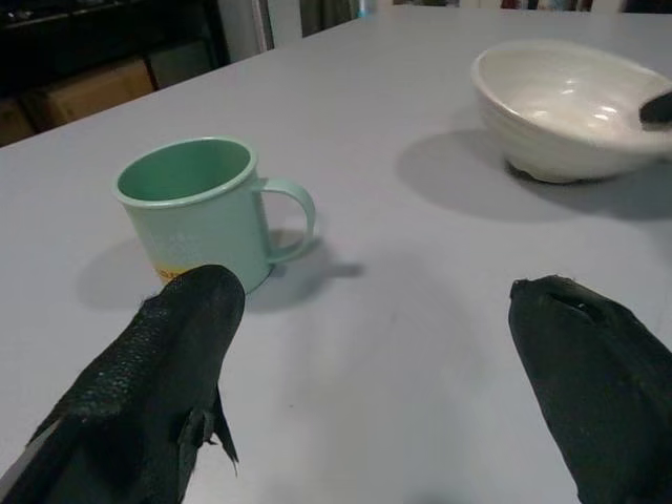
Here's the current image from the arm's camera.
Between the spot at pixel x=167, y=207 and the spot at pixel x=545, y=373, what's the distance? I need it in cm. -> 18.0 centimetres.
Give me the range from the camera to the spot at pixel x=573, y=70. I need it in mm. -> 367 millimetres.
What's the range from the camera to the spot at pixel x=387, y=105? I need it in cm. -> 46.6 centimetres.
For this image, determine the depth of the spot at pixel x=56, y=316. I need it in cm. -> 25.9 centimetres.
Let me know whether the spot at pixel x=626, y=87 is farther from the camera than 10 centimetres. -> Yes.
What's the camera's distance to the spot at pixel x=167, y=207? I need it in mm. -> 208 millimetres.
